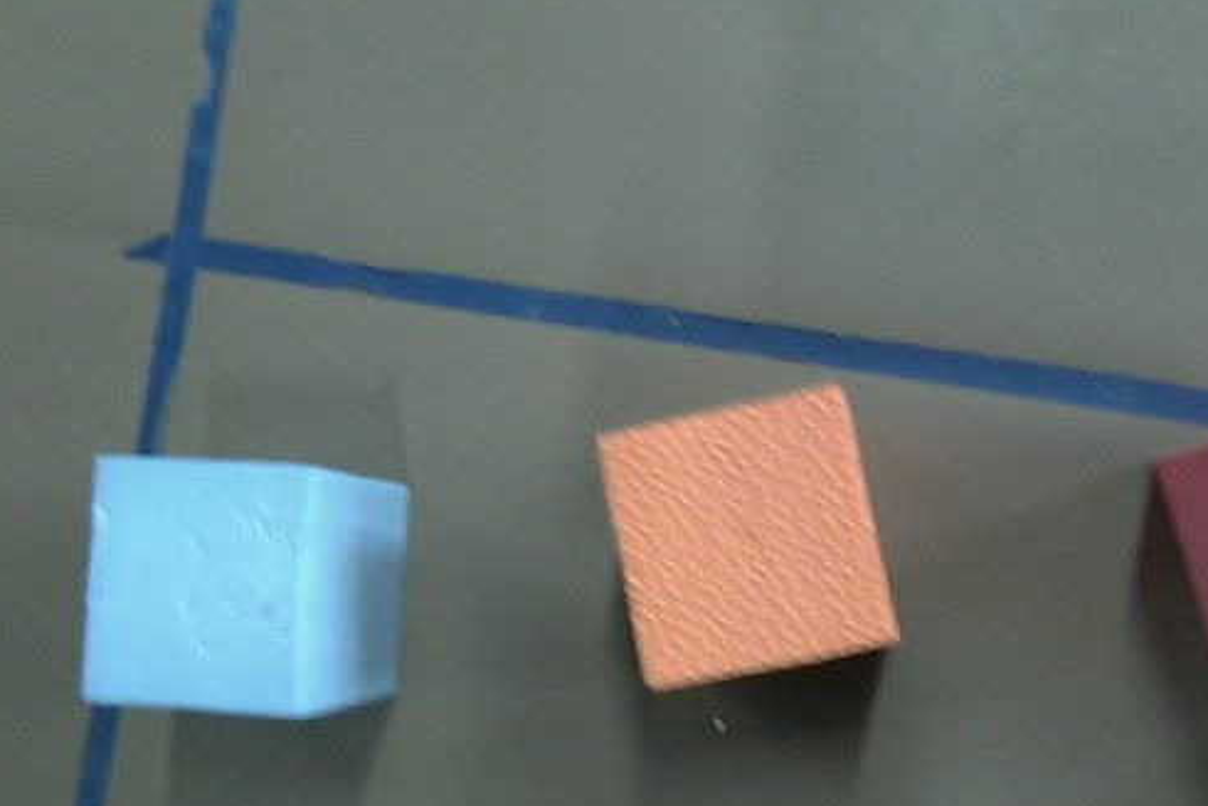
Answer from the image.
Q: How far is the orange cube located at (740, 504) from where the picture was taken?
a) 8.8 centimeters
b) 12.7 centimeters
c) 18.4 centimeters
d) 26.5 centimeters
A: d) 26.5 centimeters
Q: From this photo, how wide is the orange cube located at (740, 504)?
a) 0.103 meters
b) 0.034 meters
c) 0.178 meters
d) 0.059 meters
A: d) 0.059 meters
